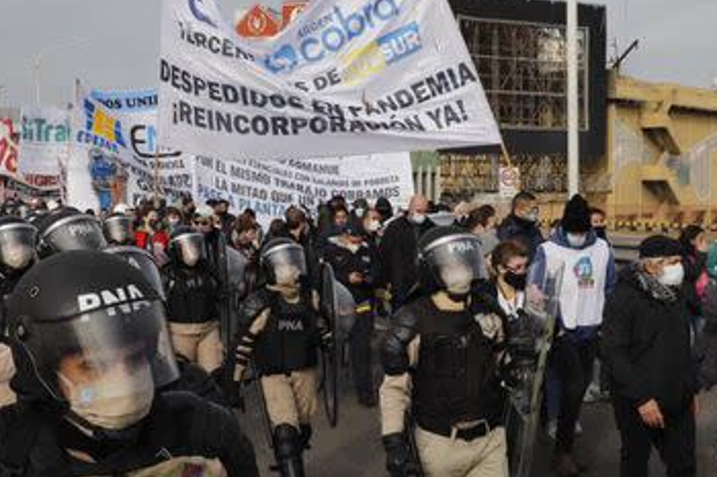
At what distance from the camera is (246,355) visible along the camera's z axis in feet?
22.1

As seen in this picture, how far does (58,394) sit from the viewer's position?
2.14m

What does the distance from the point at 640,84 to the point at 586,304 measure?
40484 millimetres

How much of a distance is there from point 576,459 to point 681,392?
93.4 inches

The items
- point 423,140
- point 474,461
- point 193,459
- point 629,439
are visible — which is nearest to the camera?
point 193,459

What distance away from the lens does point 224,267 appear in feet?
35.5

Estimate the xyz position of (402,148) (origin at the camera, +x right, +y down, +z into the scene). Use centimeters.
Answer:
(39, -78, 910)

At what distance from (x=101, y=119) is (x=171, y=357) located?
16.4 metres

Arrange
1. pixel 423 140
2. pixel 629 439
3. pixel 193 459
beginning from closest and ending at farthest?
pixel 193 459 < pixel 629 439 < pixel 423 140

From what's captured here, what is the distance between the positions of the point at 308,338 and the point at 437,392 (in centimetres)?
229

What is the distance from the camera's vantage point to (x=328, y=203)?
13.8 m

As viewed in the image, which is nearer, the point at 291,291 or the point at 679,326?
the point at 679,326

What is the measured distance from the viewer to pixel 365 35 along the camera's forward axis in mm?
9226

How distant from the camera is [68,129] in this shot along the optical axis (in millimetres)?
25654

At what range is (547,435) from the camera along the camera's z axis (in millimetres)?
8226

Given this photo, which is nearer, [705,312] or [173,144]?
[705,312]

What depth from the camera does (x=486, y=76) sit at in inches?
1591

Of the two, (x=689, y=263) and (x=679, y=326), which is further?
(x=689, y=263)

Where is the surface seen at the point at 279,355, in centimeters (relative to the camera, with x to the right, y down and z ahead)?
(-50, 75, 667)

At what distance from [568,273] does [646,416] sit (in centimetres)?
238

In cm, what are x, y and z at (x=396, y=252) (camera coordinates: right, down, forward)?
(41, 16, 1116)

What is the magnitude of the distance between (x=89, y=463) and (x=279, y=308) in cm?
478

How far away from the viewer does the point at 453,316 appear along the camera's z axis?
4.79m
